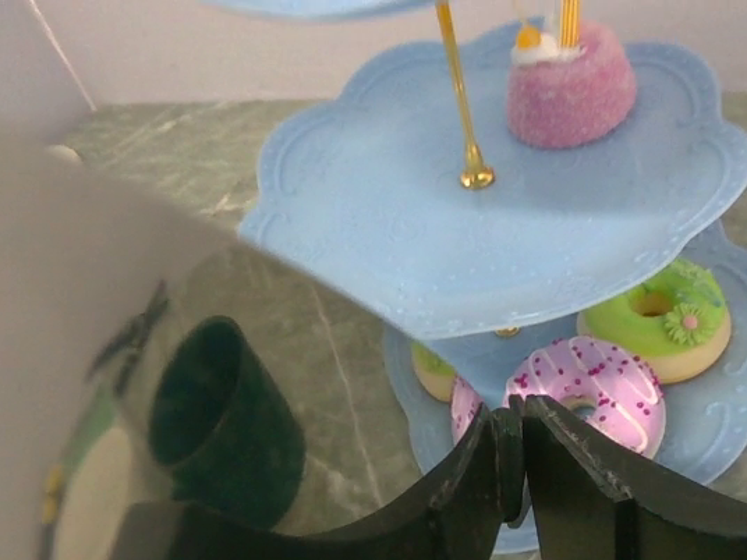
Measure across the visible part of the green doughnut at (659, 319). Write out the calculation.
True span ≈ 5.6 cm
Edge pixels: (614, 343), (718, 286)
Span in the image = sqrt((718 - 614)^2 + (343 - 286)^2) = 119 px
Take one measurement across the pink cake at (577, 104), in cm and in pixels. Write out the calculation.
True span ≈ 3.7 cm
Edge pixels: (549, 61), (598, 137)
Span in the image = sqrt((598 - 549)^2 + (137 - 61)^2) = 90 px
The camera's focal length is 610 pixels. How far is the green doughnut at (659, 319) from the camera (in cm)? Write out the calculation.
Distance = focal length * true span / span in the image = 610 * 5.6 / 119 = 28.7 cm
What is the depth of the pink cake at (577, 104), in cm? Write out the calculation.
Distance = focal length * true span / span in the image = 610 * 3.7 / 90 = 25.1 cm
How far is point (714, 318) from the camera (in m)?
0.272
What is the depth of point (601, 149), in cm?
25.1
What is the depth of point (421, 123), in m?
0.289
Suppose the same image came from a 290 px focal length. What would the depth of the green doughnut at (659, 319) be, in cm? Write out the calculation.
Distance = focal length * true span / span in the image = 290 * 5.6 / 119 = 13.6 cm
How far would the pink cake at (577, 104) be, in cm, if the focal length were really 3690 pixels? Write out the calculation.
Distance = focal length * true span / span in the image = 3690 * 3.7 / 90 = 151.7 cm
